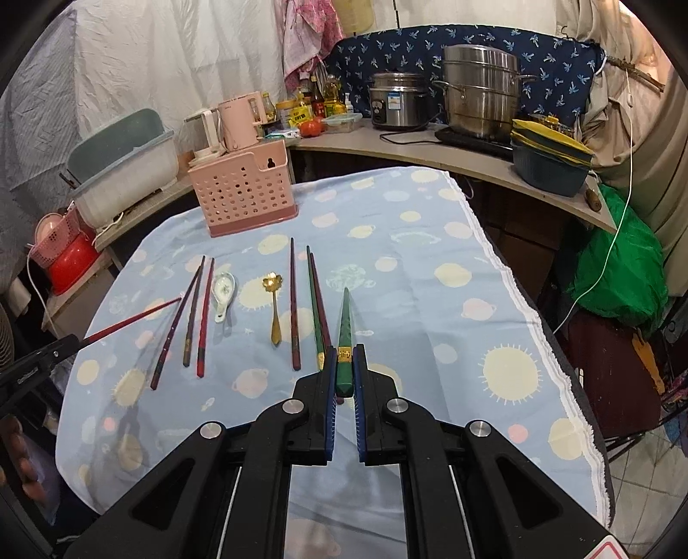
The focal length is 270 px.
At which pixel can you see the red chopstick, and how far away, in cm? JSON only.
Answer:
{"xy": [133, 319], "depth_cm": 34.8}

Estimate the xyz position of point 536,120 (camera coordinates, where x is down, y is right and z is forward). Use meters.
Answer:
(-0.534, 0.601, 0.548)

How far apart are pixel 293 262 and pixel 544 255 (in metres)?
0.75

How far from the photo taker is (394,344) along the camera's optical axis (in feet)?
0.87

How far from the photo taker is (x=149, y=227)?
24.99 inches

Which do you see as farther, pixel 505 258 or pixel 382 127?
pixel 382 127

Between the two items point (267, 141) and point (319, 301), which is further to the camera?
point (267, 141)

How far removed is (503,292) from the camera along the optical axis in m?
0.29

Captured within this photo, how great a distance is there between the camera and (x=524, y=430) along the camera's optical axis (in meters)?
0.17

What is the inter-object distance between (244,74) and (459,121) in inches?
39.92

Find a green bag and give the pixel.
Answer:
[619, 275]

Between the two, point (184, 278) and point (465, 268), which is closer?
point (465, 268)

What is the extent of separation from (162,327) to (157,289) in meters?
0.11

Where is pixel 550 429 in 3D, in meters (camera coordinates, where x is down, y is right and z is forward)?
(0.126, 0.184, 0.161)

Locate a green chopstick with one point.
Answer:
(345, 327)

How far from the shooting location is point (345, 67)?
3.669 ft

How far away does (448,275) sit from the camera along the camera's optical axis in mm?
319

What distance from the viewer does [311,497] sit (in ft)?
0.54

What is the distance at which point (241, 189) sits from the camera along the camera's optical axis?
0.44 metres

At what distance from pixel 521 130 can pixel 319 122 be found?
0.82 meters
